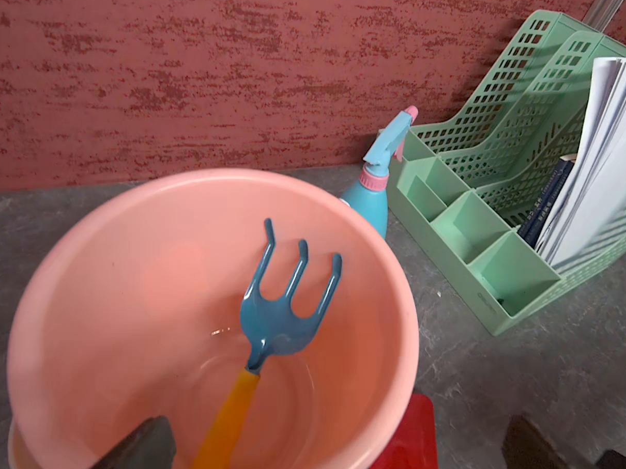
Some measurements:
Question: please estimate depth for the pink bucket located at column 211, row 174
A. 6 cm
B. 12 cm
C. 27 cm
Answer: C. 27 cm

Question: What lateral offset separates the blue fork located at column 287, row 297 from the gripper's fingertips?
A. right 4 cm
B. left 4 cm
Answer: B. left 4 cm

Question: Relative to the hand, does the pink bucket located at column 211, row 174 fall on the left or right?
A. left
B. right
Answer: A. left

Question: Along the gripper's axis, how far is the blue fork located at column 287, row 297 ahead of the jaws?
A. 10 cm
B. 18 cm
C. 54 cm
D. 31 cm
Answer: B. 18 cm

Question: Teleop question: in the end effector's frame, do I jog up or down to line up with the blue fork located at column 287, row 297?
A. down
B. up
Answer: A. down

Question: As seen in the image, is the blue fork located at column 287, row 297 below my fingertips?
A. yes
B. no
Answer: B. no

